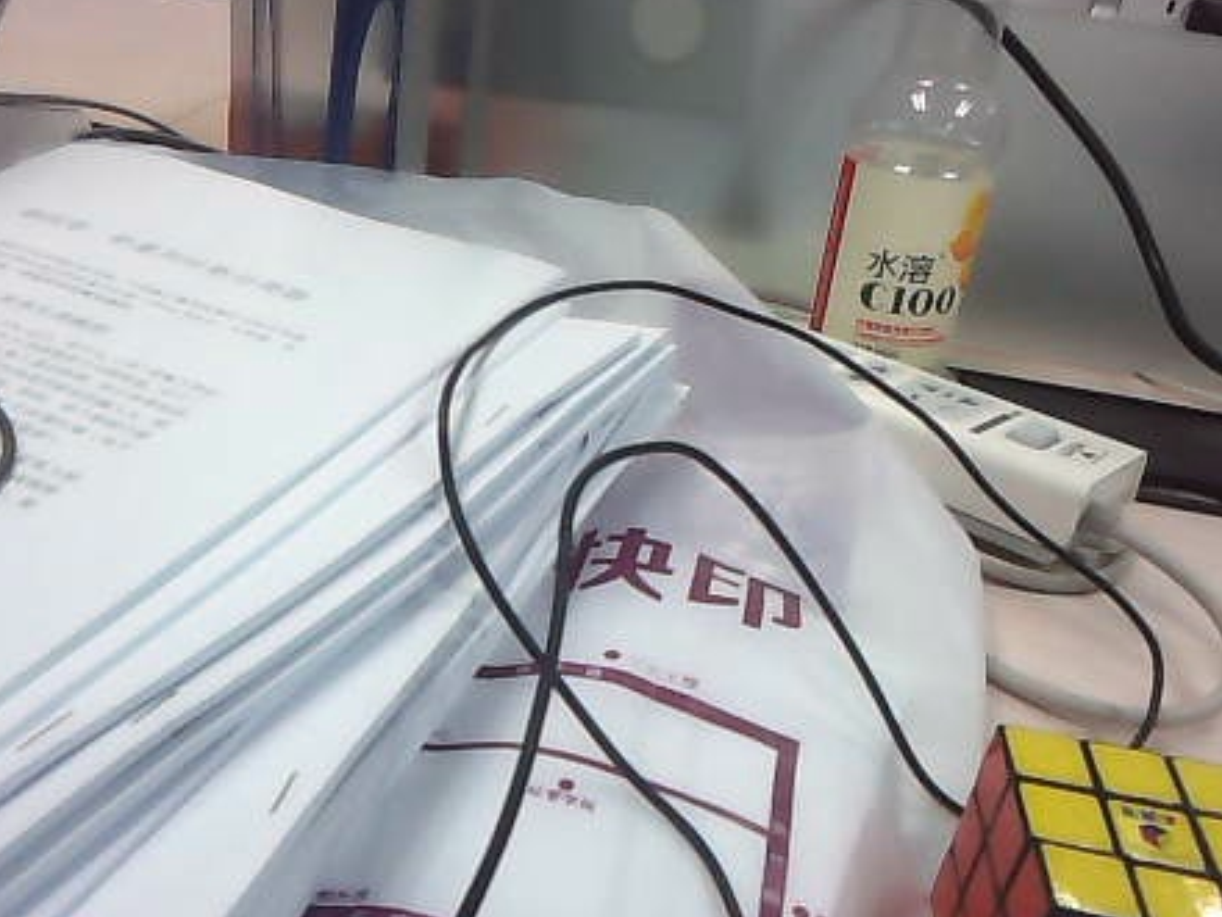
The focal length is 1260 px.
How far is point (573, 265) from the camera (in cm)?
46.5
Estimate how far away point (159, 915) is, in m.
0.203
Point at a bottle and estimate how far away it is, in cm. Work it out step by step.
Pixel: (915, 173)
Edge pixels: (856, 114), (999, 150)
Span in the image = sqrt((999 - 856)^2 + (150 - 114)^2) = 147 px
Actual span ≈ 6.0 cm
Depth = focal length * actual span / span in the image = 1260 * 6.0 / 147 = 51.4 cm
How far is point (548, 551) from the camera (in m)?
0.333
